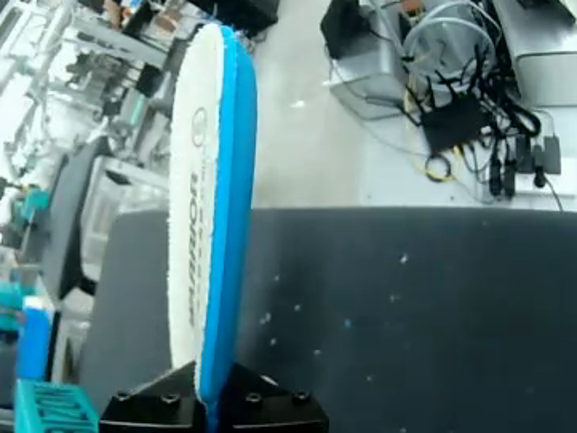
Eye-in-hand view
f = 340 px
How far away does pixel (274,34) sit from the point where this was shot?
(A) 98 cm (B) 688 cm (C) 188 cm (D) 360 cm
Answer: (C) 188 cm
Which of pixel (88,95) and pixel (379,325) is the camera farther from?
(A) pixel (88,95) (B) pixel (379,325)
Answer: (A) pixel (88,95)
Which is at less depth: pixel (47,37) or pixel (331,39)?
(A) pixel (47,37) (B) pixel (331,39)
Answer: (B) pixel (331,39)
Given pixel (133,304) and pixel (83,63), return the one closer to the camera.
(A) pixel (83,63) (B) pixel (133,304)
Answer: (B) pixel (133,304)
